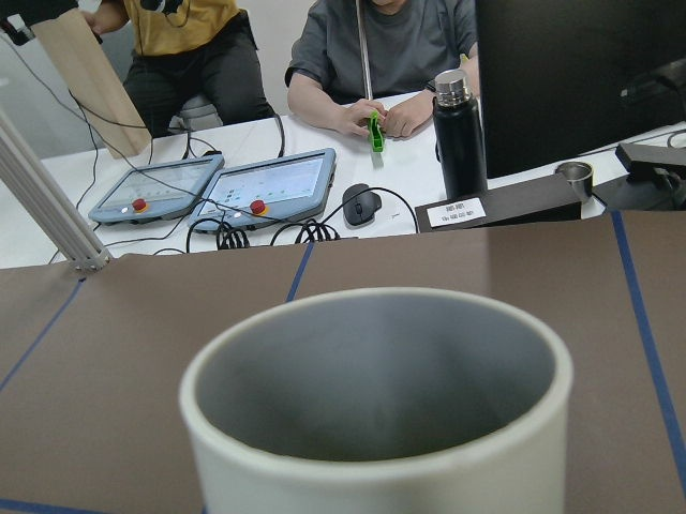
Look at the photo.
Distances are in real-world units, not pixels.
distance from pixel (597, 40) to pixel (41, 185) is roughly 770 millimetres
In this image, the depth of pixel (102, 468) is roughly 533 millimetres.
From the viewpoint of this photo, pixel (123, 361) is 652 millimetres away.
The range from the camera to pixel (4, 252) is 1239 millimetres.
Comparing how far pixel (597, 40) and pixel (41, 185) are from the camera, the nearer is pixel (597, 40).
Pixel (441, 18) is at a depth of 1273 millimetres.
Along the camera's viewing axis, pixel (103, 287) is 797 millimetres out.
